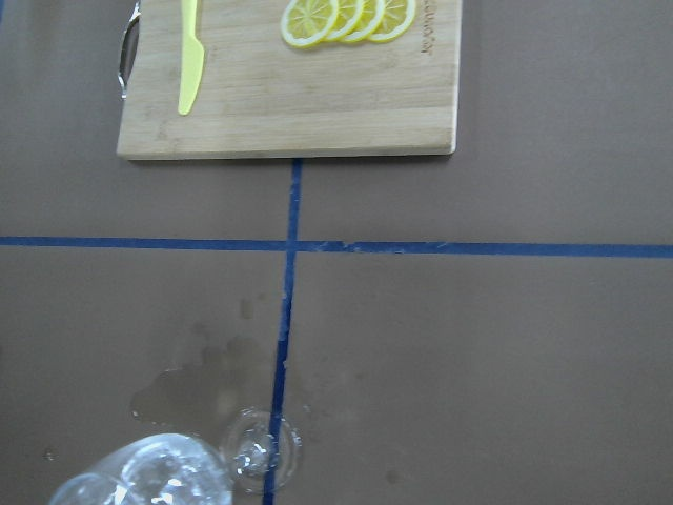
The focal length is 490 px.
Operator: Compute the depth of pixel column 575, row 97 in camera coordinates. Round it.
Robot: 40 centimeters
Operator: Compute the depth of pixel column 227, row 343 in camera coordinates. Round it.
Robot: 44 centimeters
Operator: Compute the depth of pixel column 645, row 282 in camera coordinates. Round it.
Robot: 37 centimeters
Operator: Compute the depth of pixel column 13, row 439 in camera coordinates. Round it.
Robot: 48 centimeters
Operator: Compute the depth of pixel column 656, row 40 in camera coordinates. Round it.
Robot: 40 centimeters
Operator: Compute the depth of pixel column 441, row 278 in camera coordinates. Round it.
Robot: 41 centimeters
